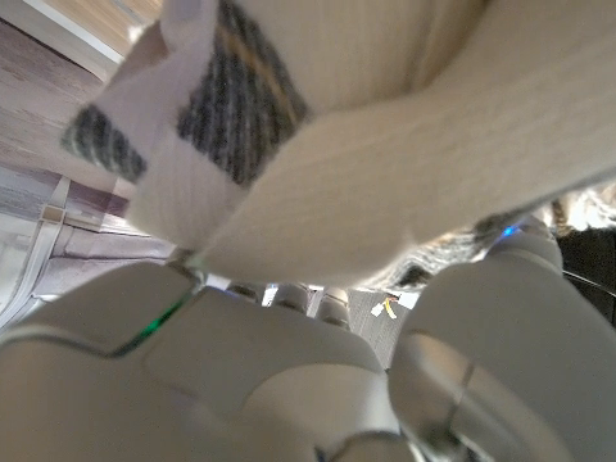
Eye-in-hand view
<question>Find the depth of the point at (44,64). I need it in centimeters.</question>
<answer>Depth: 47.3 centimeters.</answer>
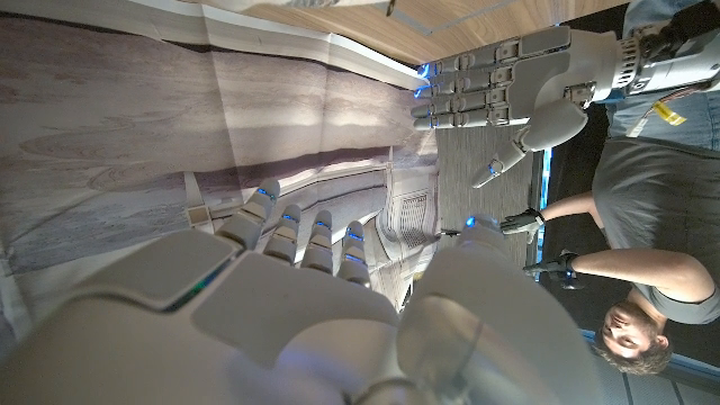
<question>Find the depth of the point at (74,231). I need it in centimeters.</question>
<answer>Depth: 28.4 centimeters.</answer>
